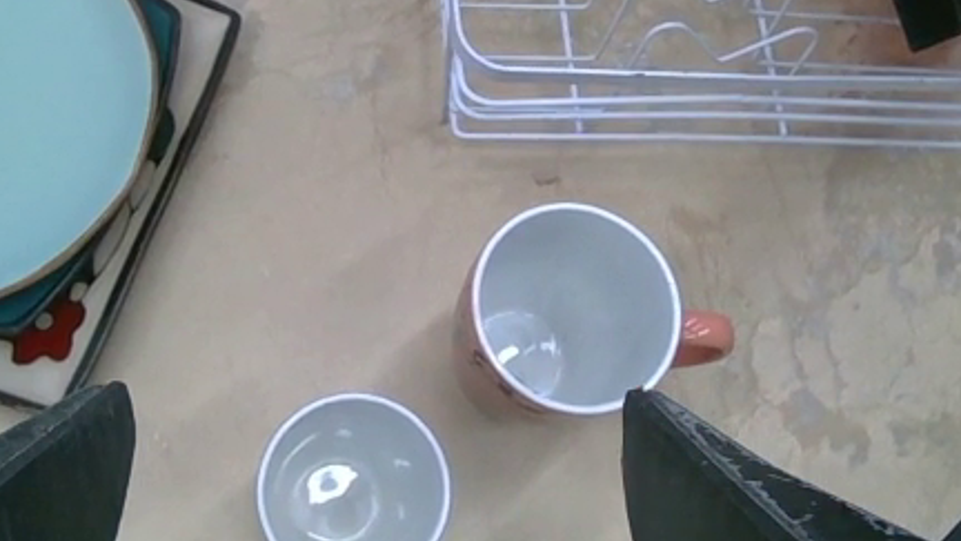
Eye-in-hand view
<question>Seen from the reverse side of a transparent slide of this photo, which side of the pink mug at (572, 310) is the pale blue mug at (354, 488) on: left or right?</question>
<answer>right</answer>
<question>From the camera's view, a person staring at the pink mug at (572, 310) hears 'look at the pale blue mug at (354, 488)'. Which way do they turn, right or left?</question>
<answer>left</answer>
